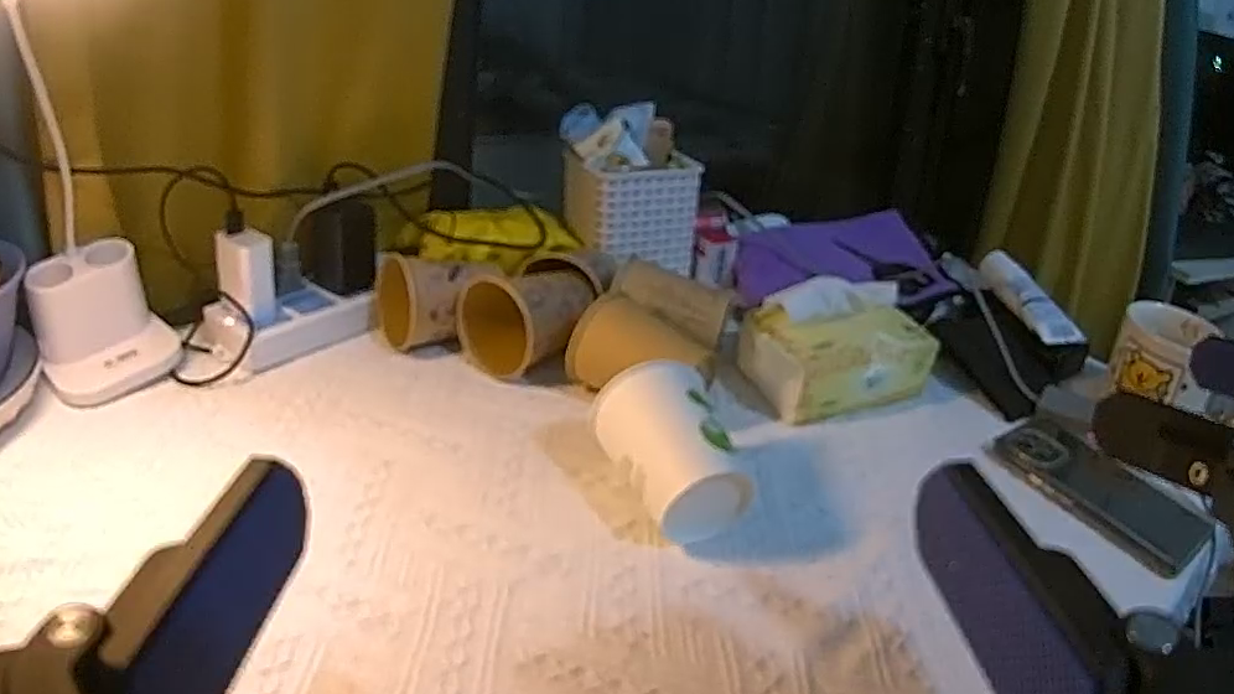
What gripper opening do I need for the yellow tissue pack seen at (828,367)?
About 6.9 centimetres
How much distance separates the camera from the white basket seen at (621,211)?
About 63.4 centimetres
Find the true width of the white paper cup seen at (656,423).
About 5.3 centimetres
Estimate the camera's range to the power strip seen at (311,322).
About 52.6 centimetres
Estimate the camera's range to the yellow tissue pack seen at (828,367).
About 48.1 centimetres
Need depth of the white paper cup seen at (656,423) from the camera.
About 38.4 centimetres
